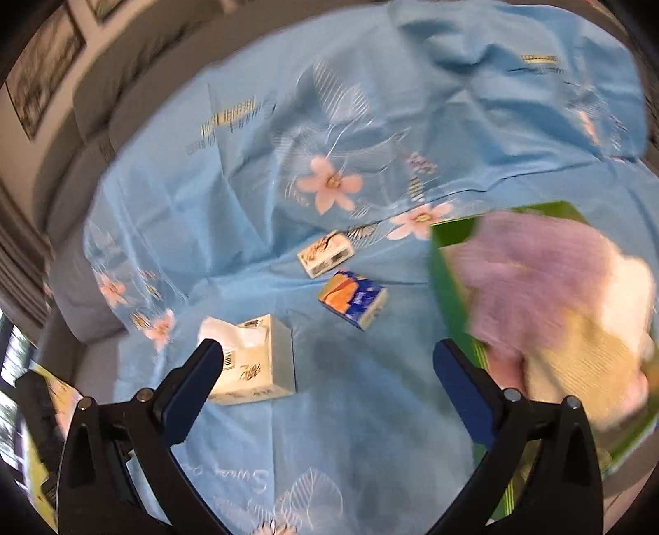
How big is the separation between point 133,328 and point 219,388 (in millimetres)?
462

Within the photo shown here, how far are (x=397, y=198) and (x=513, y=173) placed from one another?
231mm

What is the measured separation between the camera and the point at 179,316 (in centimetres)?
44.0

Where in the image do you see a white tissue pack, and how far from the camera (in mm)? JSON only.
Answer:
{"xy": [253, 362], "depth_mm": 241}

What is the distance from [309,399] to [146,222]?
0.438 m

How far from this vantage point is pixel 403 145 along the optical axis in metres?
0.324

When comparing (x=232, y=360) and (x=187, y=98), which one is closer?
(x=232, y=360)

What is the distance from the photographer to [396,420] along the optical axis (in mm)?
196

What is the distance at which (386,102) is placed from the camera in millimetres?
283

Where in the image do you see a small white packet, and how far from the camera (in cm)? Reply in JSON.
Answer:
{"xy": [325, 254], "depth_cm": 36.0}

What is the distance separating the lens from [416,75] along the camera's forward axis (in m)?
0.257

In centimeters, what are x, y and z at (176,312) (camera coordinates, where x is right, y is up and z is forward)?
(-36.2, -10.1, 50.5)

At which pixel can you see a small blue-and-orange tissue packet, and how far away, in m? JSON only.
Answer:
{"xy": [354, 298], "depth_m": 0.279}

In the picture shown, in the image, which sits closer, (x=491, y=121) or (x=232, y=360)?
(x=232, y=360)

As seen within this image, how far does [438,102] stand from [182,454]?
64.3cm

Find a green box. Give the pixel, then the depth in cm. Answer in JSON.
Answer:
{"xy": [453, 287], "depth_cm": 18.5}

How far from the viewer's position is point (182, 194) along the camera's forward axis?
362 mm

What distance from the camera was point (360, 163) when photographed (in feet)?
1.109

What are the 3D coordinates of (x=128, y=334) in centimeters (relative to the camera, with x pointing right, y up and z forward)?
(-51.4, -16.5, 47.3)

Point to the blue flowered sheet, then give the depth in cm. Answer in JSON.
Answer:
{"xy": [206, 185], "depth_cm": 34.5}

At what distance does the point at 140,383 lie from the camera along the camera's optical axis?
1.274 feet

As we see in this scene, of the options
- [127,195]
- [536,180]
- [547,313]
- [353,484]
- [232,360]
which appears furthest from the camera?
[127,195]
